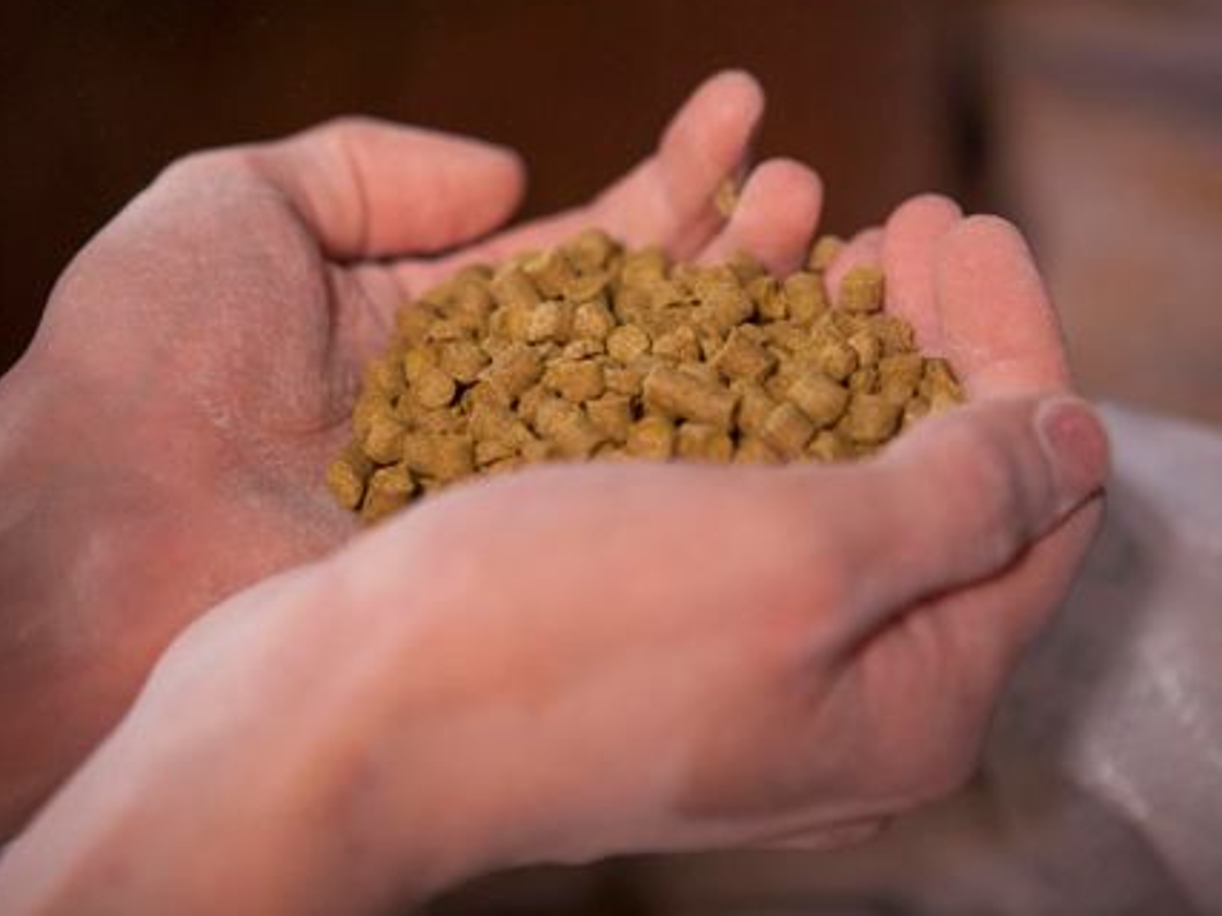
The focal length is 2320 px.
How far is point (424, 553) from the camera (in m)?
0.305
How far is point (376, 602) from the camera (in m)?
0.306
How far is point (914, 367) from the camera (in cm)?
36.7
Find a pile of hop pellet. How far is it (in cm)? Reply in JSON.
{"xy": [633, 370], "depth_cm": 37.5}
